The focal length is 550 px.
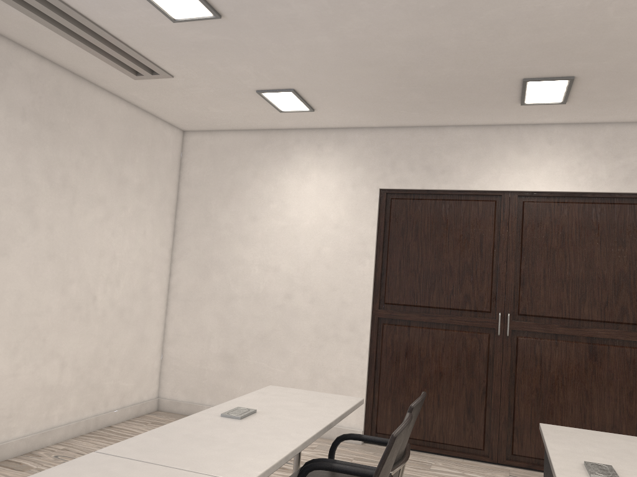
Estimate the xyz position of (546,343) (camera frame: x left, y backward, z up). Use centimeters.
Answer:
(-191, -463, -88)

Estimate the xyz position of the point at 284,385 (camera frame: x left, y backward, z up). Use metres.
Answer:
(0.32, -5.26, -1.40)

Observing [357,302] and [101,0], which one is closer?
[101,0]

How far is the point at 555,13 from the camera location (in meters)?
2.93

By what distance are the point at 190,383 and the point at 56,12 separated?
11.9 feet

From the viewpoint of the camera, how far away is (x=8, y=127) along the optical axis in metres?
3.84

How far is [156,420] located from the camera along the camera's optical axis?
5.23 metres

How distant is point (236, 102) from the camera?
4.80 meters

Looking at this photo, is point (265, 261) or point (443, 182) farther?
point (265, 261)

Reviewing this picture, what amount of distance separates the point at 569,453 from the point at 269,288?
3505mm

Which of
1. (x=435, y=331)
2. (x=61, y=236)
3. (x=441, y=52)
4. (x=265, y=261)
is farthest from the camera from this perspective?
(x=265, y=261)

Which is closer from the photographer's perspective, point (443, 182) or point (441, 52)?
point (441, 52)

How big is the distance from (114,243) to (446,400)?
326 cm

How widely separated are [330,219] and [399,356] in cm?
143

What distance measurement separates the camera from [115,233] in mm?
4942

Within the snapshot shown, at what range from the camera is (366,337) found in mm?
5060

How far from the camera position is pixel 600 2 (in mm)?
2791

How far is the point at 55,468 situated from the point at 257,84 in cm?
328

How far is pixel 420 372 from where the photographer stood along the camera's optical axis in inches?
194

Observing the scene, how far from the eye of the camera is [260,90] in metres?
4.46

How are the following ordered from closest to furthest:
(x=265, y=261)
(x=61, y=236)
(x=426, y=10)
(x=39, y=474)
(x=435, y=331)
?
(x=39, y=474) < (x=426, y=10) < (x=61, y=236) < (x=435, y=331) < (x=265, y=261)

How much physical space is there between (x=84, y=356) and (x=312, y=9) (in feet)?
11.1

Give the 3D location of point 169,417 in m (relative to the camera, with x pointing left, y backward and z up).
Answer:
(1.46, -5.41, -1.75)
